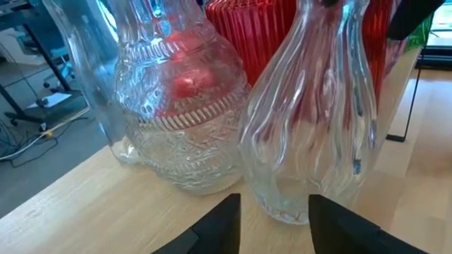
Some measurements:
What is the two-direction offset between the gripper axis and the red vase located at [251, 21]?
Left 0.9 cm, then up 7.4 cm.

How far in the gripper's pointing direction does the red vase located at [251, 21] lie beyond the fingertips?
7.7 cm.

